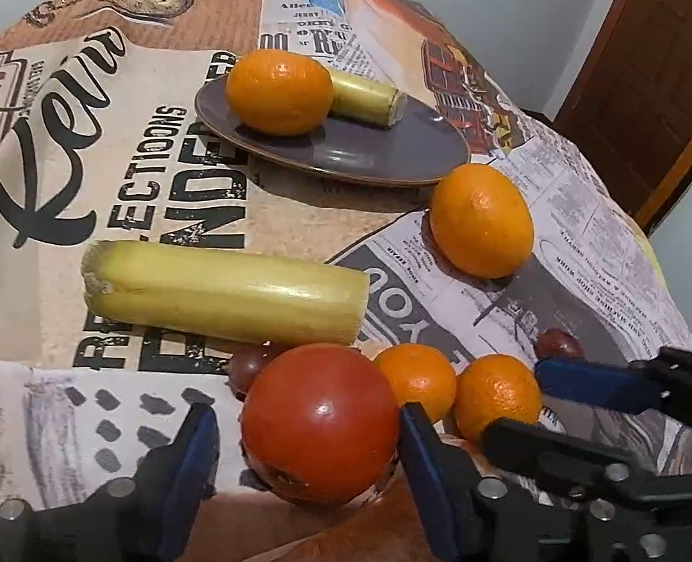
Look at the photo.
Query: Which of the red tomato seen at (318, 418) and the large orange seen at (480, 218) is the camera farther from? Use a full sentence.
Result: Of the red tomato seen at (318, 418) and the large orange seen at (480, 218), the one sitting further away is the large orange.
Query: Which of pixel (19, 129) and pixel (34, 37) is the camera farther from? Use a full sentence.
Result: Of pixel (19, 129) and pixel (34, 37), the one sitting further away is pixel (34, 37).
Query: Which of pixel (631, 339) and pixel (172, 505) is the camera farther from? Use a full sentence.
Result: Of pixel (631, 339) and pixel (172, 505), the one sitting further away is pixel (631, 339).
Query: Which of pixel (212, 179) and the dark plate seen at (371, 154) is the camera farther from? Use a full sentence.
Result: Of pixel (212, 179) and the dark plate seen at (371, 154), the one sitting further away is the dark plate seen at (371, 154).
Query: Which of pixel (129, 376) and pixel (589, 179) is the camera farther from? Use a full sentence.
Result: Of pixel (129, 376) and pixel (589, 179), the one sitting further away is pixel (589, 179).
